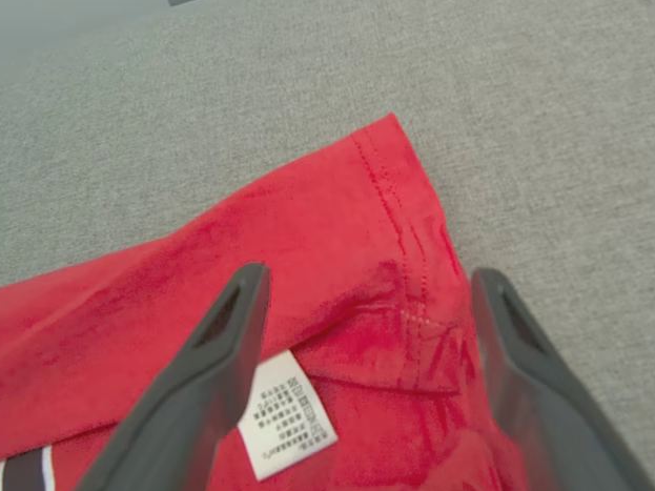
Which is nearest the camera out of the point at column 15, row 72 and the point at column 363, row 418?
The point at column 363, row 418.
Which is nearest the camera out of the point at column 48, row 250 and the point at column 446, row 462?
The point at column 446, row 462.
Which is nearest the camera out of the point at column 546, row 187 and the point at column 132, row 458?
The point at column 132, row 458.
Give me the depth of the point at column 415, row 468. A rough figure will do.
14 centimeters.
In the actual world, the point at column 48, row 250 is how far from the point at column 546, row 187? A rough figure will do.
20 centimeters.
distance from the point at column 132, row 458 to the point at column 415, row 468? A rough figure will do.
9 centimeters.
